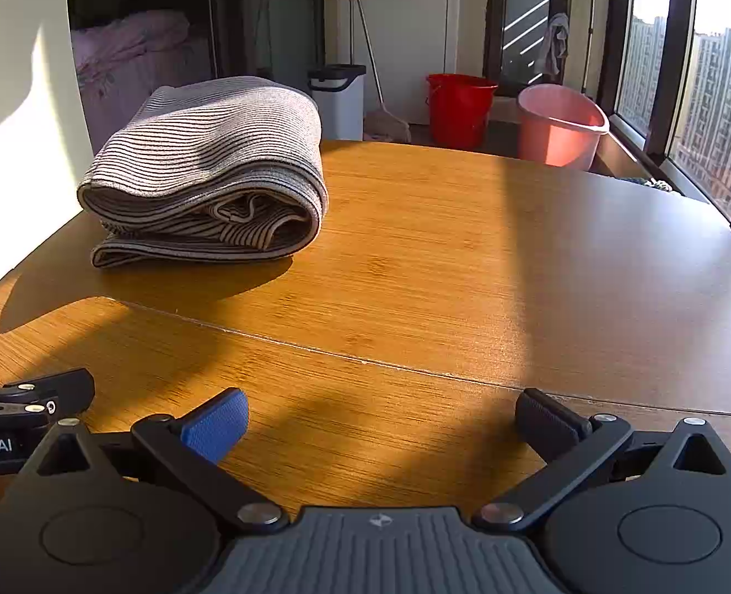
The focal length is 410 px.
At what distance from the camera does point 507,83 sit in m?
1.861

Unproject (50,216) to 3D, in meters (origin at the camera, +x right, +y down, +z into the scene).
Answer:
(-0.545, -0.138, 0.548)

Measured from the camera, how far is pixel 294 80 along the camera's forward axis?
6.153 ft

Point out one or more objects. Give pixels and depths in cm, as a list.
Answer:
- wooden table [459,263]: 22.3 cm
- white bin [338,98]: 156.2 cm
- striped garment [211,170]: 22.4 cm
- red bucket [459,109]: 170.0 cm
- pink basin [561,126]: 138.2 cm

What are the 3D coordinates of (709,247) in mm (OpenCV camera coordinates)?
(272, -40, 241)

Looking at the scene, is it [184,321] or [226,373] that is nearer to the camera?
[226,373]

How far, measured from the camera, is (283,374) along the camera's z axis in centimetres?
15.4

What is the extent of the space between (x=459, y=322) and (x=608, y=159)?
1810 millimetres

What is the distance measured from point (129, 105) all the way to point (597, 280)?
1.813 metres

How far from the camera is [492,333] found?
0.588 ft

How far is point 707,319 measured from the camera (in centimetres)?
18.0

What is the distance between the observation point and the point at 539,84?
179.2cm

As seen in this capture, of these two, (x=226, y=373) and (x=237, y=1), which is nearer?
(x=226, y=373)

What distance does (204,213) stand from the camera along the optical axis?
224mm

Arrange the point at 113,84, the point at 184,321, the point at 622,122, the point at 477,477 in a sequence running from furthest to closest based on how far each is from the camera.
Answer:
1. the point at 622,122
2. the point at 113,84
3. the point at 184,321
4. the point at 477,477

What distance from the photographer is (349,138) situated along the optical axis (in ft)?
5.717

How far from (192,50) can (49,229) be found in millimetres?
1574

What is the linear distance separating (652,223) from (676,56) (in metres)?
1.411
